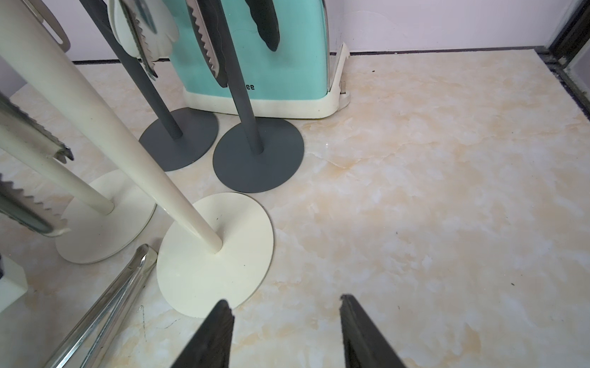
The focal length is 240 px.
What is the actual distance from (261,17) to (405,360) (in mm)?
310

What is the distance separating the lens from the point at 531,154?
31.1 centimetres

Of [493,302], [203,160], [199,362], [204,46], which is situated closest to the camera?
[199,362]

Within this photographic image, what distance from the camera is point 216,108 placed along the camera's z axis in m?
0.396

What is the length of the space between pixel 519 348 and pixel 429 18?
491 millimetres

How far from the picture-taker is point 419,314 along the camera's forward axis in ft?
0.754

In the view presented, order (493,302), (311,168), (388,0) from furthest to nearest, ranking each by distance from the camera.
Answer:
(388,0) → (311,168) → (493,302)

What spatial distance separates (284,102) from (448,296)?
11.59 inches

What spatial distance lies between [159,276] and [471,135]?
0.436m

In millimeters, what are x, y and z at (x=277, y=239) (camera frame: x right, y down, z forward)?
(-22, 61, 284)

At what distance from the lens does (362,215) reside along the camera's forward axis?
11.38 inches

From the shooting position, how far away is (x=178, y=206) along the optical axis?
0.198 meters

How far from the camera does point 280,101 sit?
35.6 centimetres

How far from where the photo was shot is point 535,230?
261 millimetres

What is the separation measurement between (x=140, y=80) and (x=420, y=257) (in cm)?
39.5

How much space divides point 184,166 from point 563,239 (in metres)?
0.460

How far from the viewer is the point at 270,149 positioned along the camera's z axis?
35.6 centimetres

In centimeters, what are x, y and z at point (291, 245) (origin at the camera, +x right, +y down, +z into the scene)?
(-0.5, 6.5, 27.8)

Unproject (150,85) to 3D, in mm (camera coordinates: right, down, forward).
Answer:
(-200, -127, 316)

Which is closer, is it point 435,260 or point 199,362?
point 199,362

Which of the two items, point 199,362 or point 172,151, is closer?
point 199,362

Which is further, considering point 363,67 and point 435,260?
point 363,67

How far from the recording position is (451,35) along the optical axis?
18.42 inches
